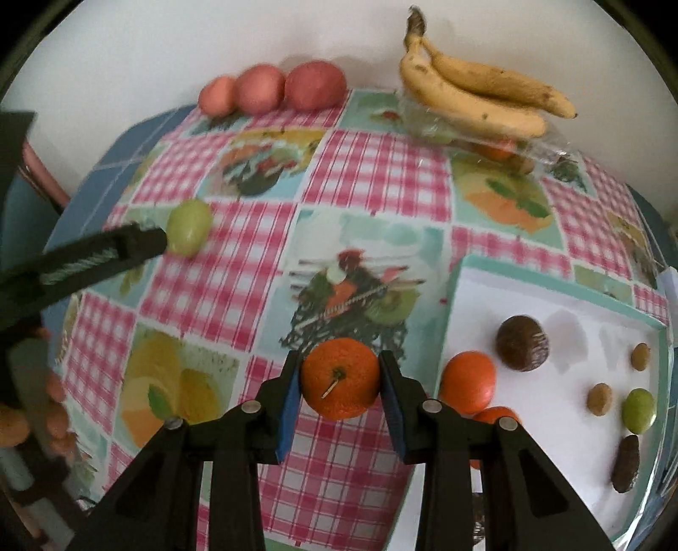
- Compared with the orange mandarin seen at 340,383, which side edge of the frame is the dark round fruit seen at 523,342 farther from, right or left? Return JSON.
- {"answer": "left"}
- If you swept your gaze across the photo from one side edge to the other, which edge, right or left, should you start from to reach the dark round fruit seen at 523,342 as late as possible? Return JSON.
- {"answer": "left"}
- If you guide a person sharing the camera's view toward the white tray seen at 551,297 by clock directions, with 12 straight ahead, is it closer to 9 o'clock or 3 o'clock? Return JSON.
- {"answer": "3 o'clock"}
